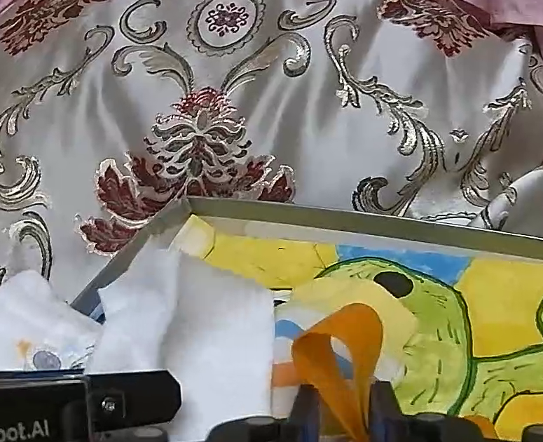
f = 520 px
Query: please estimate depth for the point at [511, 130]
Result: Estimated at 0.377 meters.
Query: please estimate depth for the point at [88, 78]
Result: Estimated at 0.392 meters.
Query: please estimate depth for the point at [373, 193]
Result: Estimated at 0.360 meters.
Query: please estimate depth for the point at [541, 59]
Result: Estimated at 0.434 meters.
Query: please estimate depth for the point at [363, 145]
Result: Estimated at 0.361 meters.
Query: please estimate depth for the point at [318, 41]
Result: Estimated at 0.384 meters.
